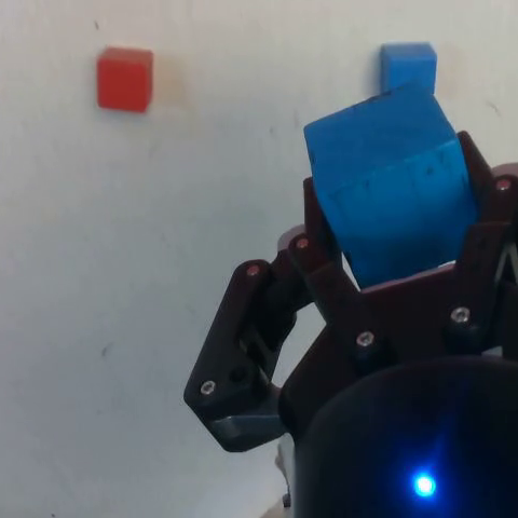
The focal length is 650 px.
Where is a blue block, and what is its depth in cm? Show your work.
Pixel: (406, 62)
Edges: (381, 68), (435, 68)
Span in the image = 435 - 381 = 54 px
Real span ≈ 3.3 cm
Depth = focal length × real span / span in the image = 650 × 3.3 / 54 = 39.7 cm
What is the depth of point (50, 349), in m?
0.52
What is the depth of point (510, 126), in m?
0.45
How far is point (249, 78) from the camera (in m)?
0.42
